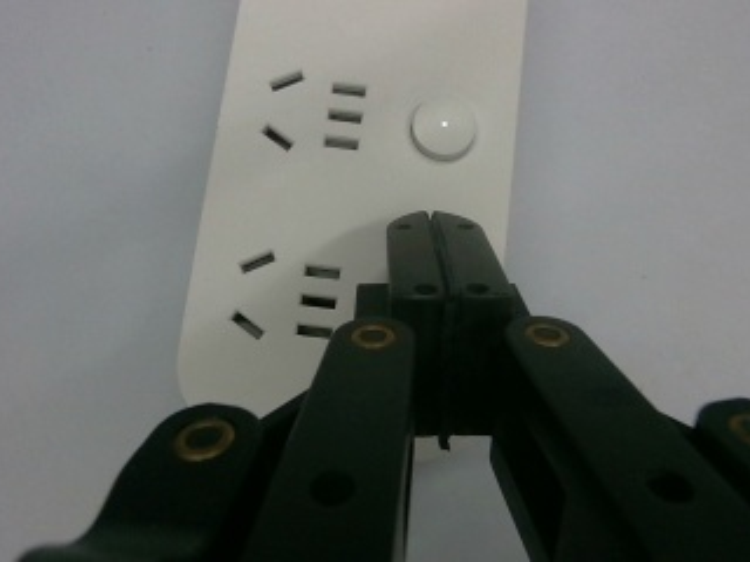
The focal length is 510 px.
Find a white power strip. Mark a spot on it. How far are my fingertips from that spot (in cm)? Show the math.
Where the fingertips would meet: at (416, 259), depth ≈ 10.8 cm
White power strip: at (371, 101), depth ≈ 11.7 cm
Ahead = object depth − fingertip depth = 11.7 − 10.8 = 0.9 cm
Right of the fingertips ≈ -1.0 cm
Down from the fingertips ≈ -3.7 cm
Total distance = √(ahead² + right² + down²) = √(0.9² + (-1.0)² + (-3.7)²) = 3.9 cm
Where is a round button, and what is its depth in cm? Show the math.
Location: (444, 122)
Opposite edges: (412, 137), (474, 124)
Size in the image = √((474 − 412)² + (137 − 124)²) = 63 px
Physical size ≈ 1.5 cm
Depth = focal length × physical size ÷ size in the image = 510 × 1.5 ÷ 63 = 12.1 cm
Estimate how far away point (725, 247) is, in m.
0.15
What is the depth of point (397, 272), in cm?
8.7
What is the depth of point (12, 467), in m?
0.13
